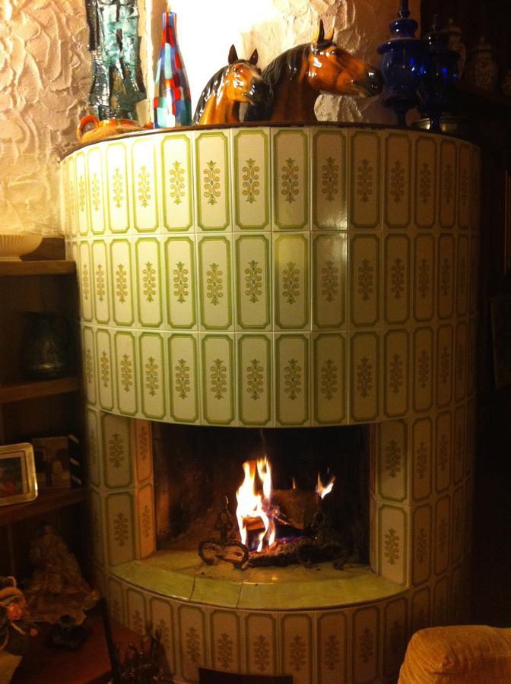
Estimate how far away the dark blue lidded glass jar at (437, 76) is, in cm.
182.1
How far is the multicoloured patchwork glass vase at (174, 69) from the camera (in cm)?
190.2
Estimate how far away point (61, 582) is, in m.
1.91
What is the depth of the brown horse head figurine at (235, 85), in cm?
174.5
